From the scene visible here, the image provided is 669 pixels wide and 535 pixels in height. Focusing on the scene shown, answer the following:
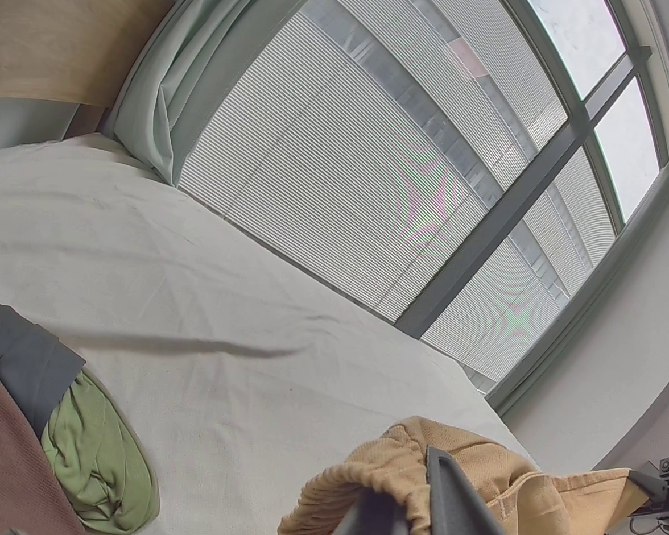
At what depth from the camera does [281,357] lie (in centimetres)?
58.8

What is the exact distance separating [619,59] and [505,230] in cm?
163.9

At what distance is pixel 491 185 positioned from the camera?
139.7 centimetres

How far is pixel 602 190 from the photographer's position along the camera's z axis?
1473mm

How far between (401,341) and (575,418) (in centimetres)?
141.3

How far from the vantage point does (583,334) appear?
1.576 metres

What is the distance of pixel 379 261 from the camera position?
1.408m

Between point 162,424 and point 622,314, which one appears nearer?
point 162,424

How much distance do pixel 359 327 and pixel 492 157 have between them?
3.613 feet

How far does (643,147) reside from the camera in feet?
4.638

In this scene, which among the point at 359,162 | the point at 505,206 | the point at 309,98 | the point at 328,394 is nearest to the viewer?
the point at 328,394

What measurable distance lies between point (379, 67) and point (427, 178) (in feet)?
1.722

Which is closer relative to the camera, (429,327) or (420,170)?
(420,170)

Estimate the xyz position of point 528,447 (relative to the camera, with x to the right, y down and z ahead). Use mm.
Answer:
(1274, 1242, 1489)

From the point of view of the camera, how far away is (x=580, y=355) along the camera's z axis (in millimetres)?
1523

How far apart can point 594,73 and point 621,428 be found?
2.325 meters

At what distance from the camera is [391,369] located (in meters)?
0.885

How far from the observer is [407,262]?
1.450m

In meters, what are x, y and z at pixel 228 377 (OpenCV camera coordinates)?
(-0.171, 0.166, 0.446)

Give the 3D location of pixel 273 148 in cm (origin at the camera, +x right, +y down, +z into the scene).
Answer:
(-24.2, -44.8, 111.0)

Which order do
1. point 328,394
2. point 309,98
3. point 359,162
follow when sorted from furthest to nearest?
point 359,162
point 309,98
point 328,394

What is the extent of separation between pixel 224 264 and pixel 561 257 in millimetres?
1910
